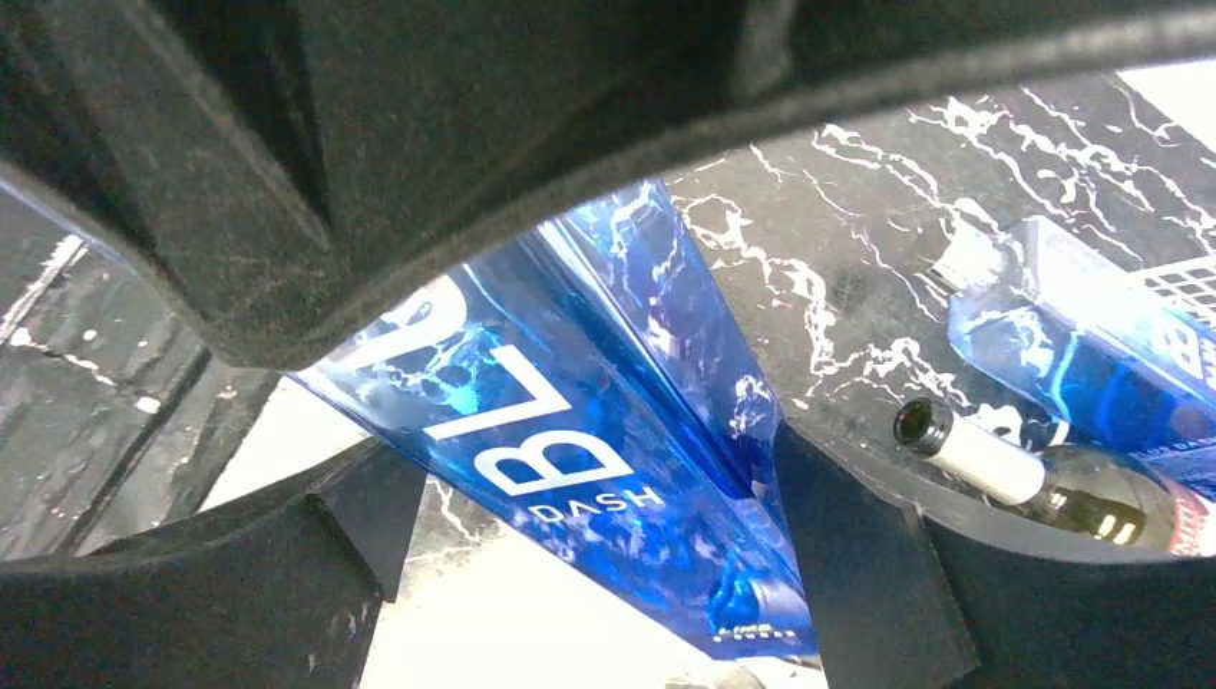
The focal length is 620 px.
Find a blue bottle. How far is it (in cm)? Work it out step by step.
Position in the image: (1061, 326)
Edges: (1054, 414), (1136, 281)
Size in the image = sqrt((1136 - 1054)**2 + (414 - 281)**2) = 156 px
True size ~ 7.8 cm
Distance from the camera = focal length * true size / size in the image = 620 * 7.8 / 156 = 31.0 cm
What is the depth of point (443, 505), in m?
0.289
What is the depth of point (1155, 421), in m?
0.318
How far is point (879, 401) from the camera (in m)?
0.349
